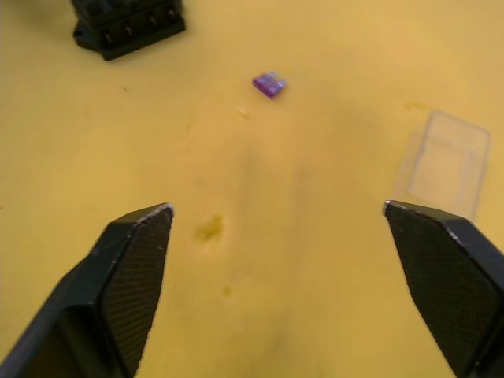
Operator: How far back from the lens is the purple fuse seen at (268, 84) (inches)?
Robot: 8 in.
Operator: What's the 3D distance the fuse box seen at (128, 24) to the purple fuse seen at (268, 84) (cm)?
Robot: 10 cm.
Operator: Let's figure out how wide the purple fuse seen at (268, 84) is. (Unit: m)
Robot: 0.02 m.
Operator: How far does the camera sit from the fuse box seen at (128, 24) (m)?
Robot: 0.21 m.
